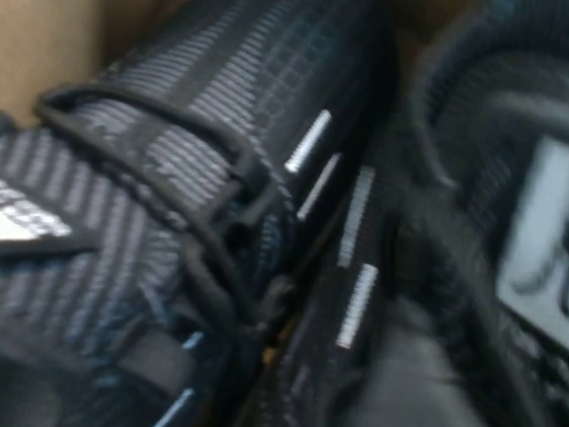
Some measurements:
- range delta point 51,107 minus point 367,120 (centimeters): -4
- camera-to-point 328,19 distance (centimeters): 20
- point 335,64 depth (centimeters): 19
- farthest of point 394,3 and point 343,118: point 394,3
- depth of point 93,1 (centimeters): 20
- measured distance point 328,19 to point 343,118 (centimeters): 3
